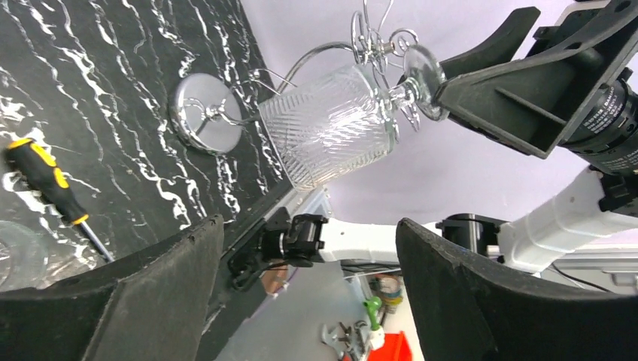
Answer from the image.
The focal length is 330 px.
how far sideways is the screwdriver from the tool tip
No need to be exact. Answer: 29 centimetres to the left
With 30 centimetres more along my pointing direction, would I still be short of the screwdriver? (Y/N) Answer: N
